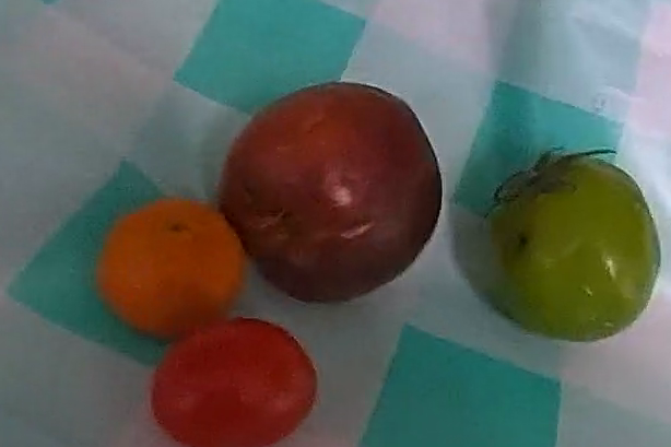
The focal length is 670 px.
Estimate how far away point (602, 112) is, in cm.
23.4
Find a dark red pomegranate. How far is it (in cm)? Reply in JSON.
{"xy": [330, 192], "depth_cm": 19.3}
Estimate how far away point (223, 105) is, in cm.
25.2
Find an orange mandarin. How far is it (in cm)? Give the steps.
Position in the image: (171, 267)
Endpoints: (102, 300), (235, 235)
Apparent span = sqrt((235 - 102)^2 + (300 - 235)^2) = 148 px
Real span: about 4.4 cm
Distance = focal length * real span / apparent span = 670 * 4.4 / 148 = 19.9 cm
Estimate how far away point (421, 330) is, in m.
0.227
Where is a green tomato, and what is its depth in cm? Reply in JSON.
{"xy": [575, 249], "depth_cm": 20.1}
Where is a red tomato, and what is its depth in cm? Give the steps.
Position in the image: (235, 385)
Endpoints: (159, 426), (307, 352)
Apparent span = sqrt((307 - 159)^2 + (426 - 352)^2) = 165 px
Real span: about 4.2 cm
Distance = focal length * real span / apparent span = 670 * 4.2 / 165 = 17.1 cm
